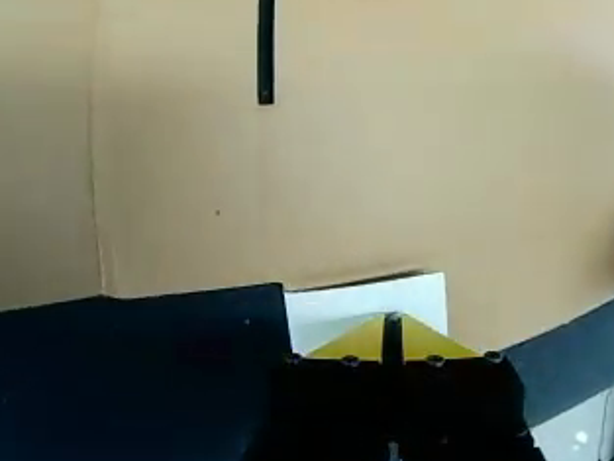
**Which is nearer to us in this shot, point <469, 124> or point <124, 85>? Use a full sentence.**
In this photo, of point <469, 124> and point <124, 85>, the one closer to the camera is point <124, 85>.

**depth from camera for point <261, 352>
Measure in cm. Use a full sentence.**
The distance between the camera and point <261, 352> comes out to 11cm.

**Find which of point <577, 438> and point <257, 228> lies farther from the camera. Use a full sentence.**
In this photo, of point <577, 438> and point <257, 228>, the more distant one is point <577, 438>.

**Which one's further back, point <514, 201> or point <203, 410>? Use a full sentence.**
Comparing how far point <514, 201> and point <203, 410> are from the camera, the farther is point <514, 201>.

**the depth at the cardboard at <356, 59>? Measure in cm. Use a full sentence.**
The estimated depth of the cardboard at <356, 59> from the camera is 11cm.

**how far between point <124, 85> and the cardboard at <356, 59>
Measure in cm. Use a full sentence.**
The 3D distance between point <124, 85> and the cardboard at <356, 59> comes to 6cm.

